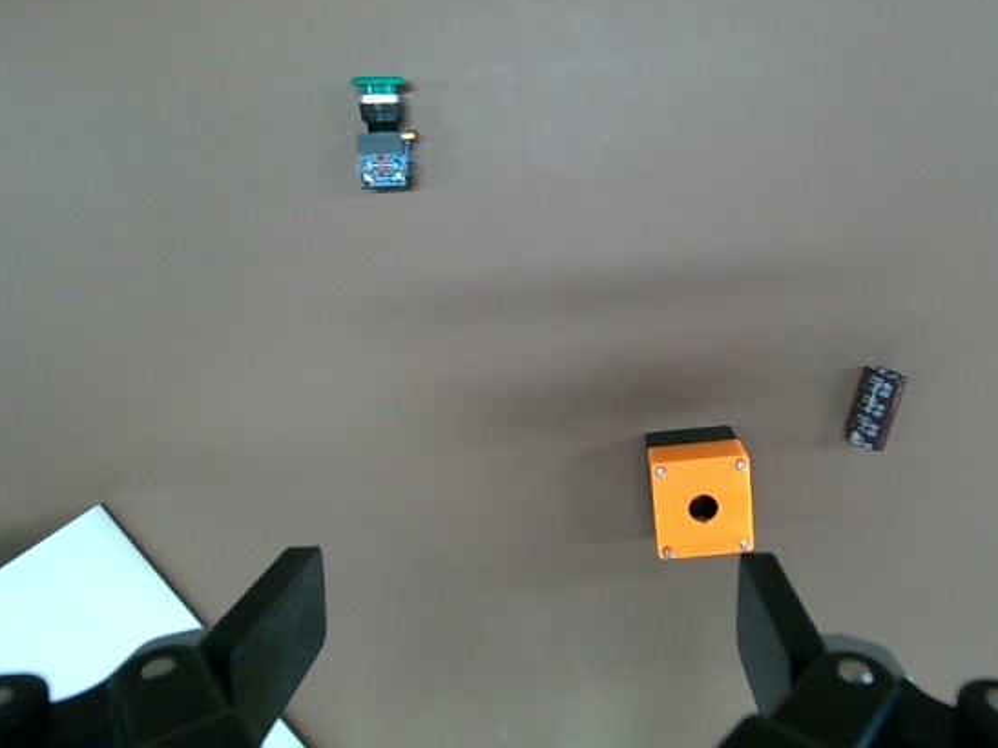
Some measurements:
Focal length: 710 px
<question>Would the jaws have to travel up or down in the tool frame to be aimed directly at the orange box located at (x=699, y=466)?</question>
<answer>down</answer>
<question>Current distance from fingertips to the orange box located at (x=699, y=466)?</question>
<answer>0.370 m</answer>
